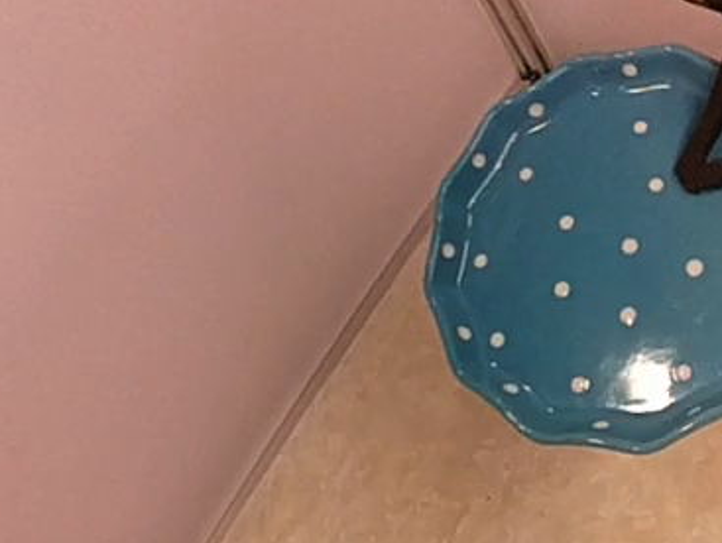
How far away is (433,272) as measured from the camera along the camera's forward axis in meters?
0.34

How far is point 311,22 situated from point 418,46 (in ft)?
0.45

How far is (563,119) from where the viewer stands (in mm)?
336

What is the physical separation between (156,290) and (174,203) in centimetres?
7.4

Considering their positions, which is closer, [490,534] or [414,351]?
[490,534]

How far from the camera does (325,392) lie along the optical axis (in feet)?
2.15

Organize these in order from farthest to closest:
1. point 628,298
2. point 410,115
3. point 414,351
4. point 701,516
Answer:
point 410,115 → point 414,351 → point 701,516 → point 628,298

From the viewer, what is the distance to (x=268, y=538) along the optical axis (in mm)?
590

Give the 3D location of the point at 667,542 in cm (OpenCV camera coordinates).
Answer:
(19.6, 17.2, 39.2)

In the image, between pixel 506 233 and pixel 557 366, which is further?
pixel 506 233

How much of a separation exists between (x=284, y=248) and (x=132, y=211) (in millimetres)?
158

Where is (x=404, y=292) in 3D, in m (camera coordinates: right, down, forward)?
(0.042, 0.020, 0.681)

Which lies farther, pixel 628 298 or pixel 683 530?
pixel 683 530

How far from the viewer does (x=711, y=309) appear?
0.876 ft

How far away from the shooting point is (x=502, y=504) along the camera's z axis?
480 millimetres

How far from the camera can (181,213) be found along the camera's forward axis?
22.90 inches

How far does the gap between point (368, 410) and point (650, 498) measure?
0.891 feet

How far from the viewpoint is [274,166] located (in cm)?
63.1

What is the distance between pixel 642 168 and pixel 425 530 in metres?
0.33

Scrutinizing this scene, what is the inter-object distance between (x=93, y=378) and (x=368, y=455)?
9.62 inches

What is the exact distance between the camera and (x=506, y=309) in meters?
0.32

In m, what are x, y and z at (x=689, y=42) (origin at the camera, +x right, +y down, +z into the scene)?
(0.329, -0.245, 0.636)

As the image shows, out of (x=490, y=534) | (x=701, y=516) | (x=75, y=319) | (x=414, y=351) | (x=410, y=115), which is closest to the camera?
(x=701, y=516)
